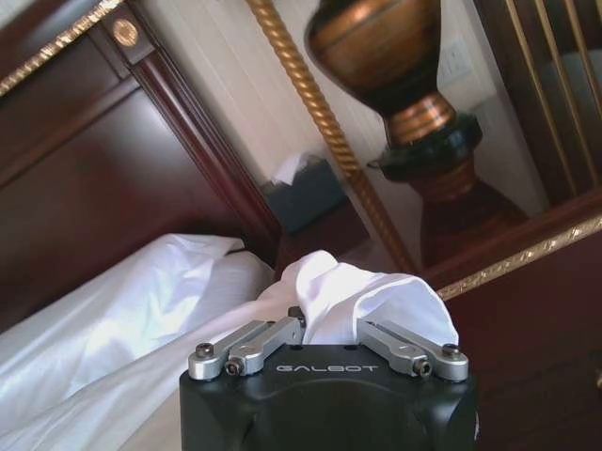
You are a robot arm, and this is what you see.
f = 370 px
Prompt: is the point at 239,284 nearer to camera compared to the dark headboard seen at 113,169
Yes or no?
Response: Yes.

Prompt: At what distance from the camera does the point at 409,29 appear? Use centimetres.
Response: 49.0 centimetres.

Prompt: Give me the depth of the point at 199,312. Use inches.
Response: 24.3 inches.

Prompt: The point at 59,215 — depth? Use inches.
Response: 33.9 inches.

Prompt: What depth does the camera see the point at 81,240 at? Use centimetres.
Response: 88.1 centimetres.

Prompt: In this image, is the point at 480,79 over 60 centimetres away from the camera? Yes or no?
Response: Yes.

